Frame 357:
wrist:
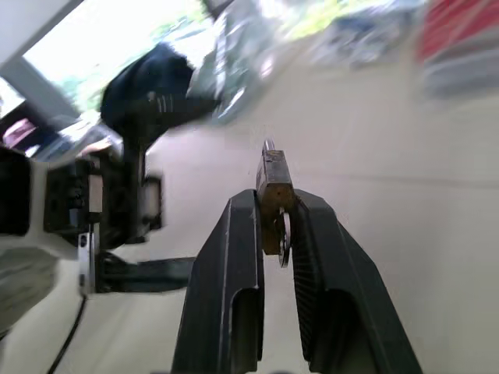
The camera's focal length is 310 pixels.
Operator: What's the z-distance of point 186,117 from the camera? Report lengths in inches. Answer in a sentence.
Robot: The scene depth at point 186,117 is 7 in.
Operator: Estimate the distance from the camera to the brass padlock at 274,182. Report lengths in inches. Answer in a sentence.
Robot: The distance between the lens and the brass padlock at 274,182 is 3 in.
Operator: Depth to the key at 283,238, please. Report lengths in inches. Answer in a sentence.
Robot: The estimated depth of the key at 283,238 from the camera is 3 in.
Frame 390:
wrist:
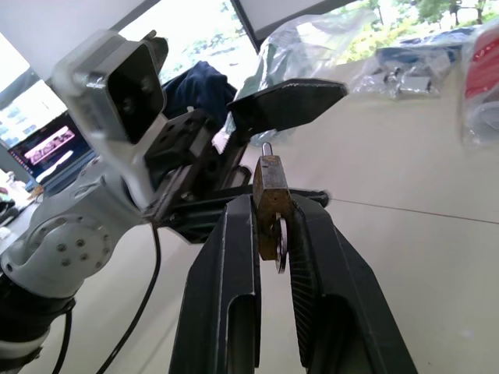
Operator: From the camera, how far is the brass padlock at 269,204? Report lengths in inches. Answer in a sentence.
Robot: The camera sees the brass padlock at 269,204 at a depth of 3 in.
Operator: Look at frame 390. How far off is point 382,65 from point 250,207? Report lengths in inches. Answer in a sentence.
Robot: The real-world distance between point 250,207 and point 382,65 is approximately 19 in.
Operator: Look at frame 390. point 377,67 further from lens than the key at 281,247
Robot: Yes
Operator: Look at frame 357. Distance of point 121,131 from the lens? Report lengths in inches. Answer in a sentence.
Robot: The scene depth at point 121,131 is 7 in.
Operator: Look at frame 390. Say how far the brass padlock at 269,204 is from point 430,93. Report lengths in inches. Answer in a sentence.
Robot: A string stretched from the brass padlock at 269,204 to point 430,93 would measure 16 in.
